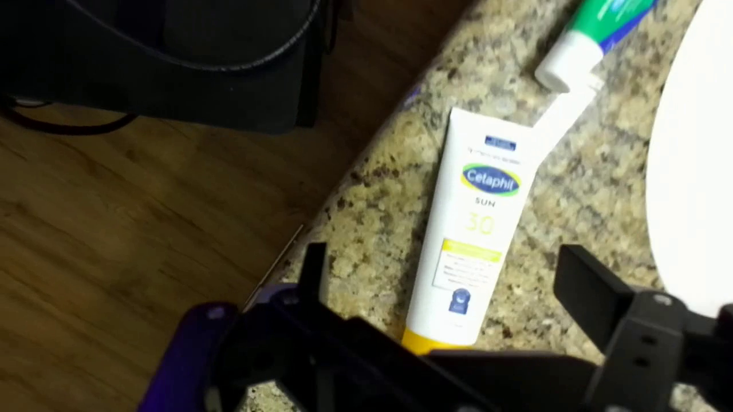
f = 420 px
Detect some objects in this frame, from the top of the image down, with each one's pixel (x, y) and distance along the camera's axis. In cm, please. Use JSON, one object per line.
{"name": "green toothpaste tube", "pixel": [597, 26], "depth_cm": 21.2}
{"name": "white sunscreen tube", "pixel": [489, 166], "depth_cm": 23.9}

